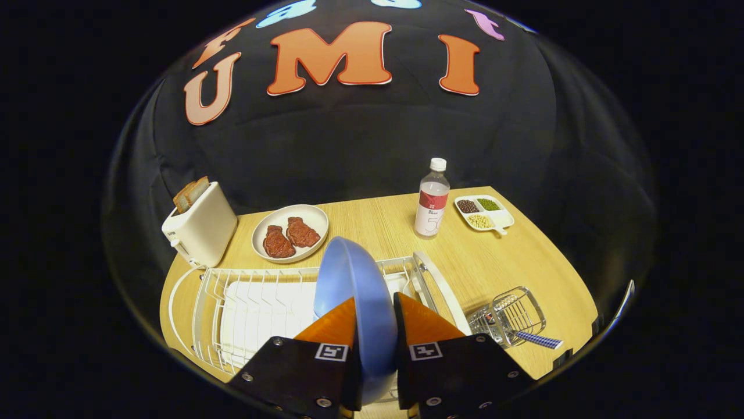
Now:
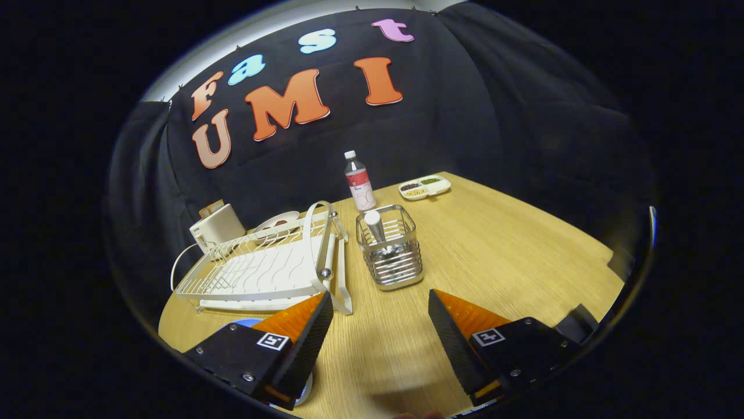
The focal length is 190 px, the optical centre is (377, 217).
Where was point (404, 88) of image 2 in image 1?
[484, 83]
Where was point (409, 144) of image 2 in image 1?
[465, 146]
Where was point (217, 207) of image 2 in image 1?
[199, 190]
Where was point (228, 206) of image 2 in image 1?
[214, 186]
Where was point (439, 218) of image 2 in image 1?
[512, 269]
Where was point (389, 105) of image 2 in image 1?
[462, 96]
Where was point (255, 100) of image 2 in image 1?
[286, 43]
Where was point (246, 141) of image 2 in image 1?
[254, 93]
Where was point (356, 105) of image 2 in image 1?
[426, 82]
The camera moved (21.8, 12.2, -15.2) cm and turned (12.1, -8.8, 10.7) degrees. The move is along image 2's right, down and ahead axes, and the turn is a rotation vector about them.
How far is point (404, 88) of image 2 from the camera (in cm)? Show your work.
In image 1: (484, 83)
Lens distortion: too large to triangulate
Depth ≈ 60.8 cm
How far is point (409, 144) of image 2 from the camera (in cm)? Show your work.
In image 1: (465, 146)
Lens distortion: too large to triangulate
Depth ≈ 72.7 cm
